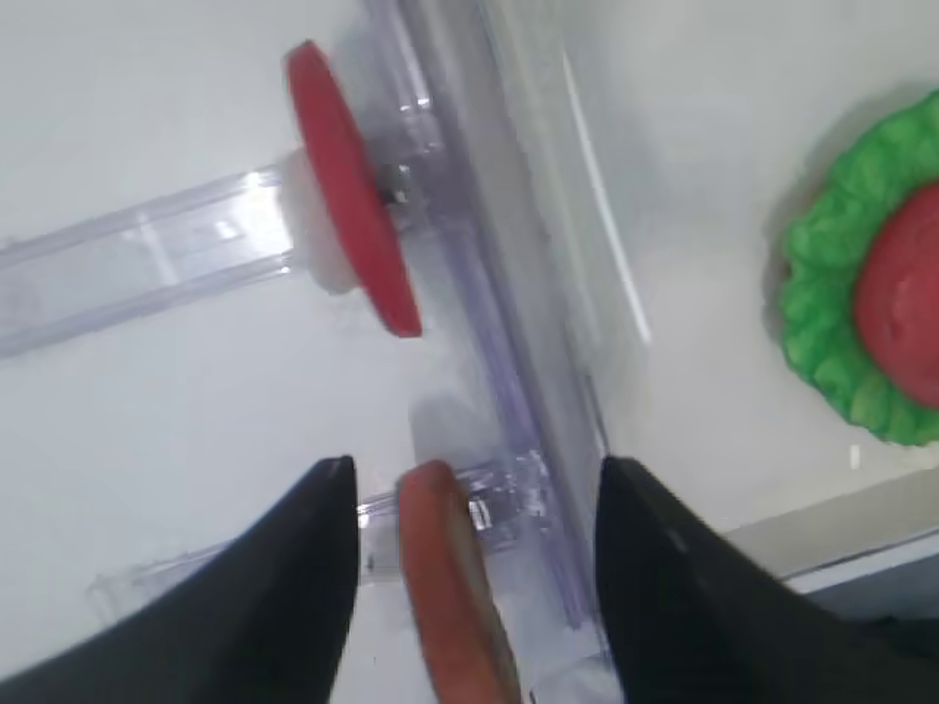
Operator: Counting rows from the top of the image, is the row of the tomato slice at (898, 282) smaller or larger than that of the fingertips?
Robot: Smaller.
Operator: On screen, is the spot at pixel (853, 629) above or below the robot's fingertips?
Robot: Below.
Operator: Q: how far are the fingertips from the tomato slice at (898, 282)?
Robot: Approximately 18.1 cm.
